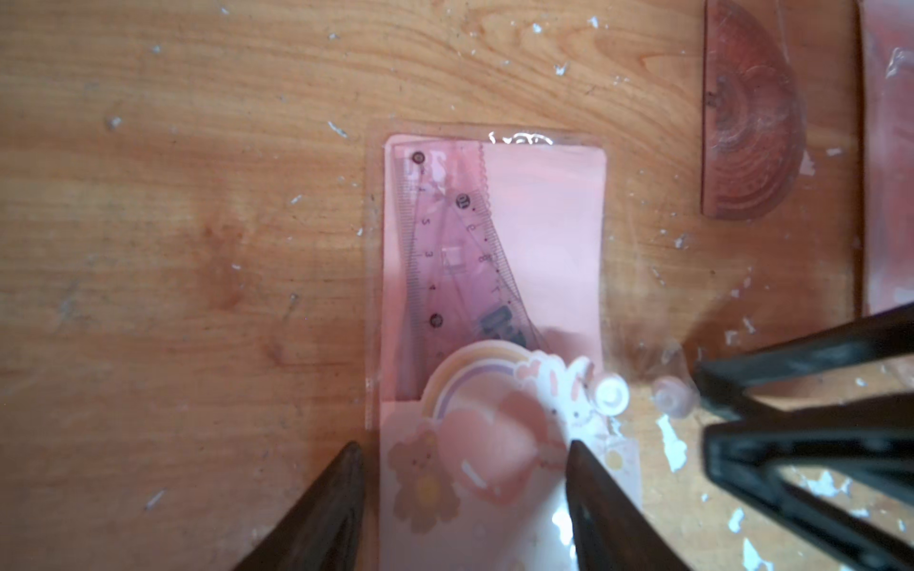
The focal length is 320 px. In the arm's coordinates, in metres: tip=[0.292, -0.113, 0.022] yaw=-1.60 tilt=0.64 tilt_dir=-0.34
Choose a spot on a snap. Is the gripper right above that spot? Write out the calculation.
Snap: at (613, 395)
Spot straight below the gripper: (456, 446)
Gap right in the picture ≈ 0.048 m
Gap up in the picture ≈ 0.015 m
Picture right, in the arm's axes = (cos(yaw), sin(yaw)) = (cos(-1.60), sin(-1.60)) = (-0.029, -1.000)
Picture up, in the arm's axes = (-sin(yaw), cos(yaw)) = (1.000, -0.029)
Move = gap right × picture right + gap up × picture up = 0.048 × (-0.029, -1.000) + 0.015 × (1.000, -0.029) = (0.014, -0.048) m
New position = tip + move = (0.292, -0.113) + (0.014, -0.048) = (0.306, -0.161) m
Distance to move = √(0.014² + (-0.048)²) = 0.050 m
Lined up (within 0.02 m)? 0.050 ≥ 0.02, so no
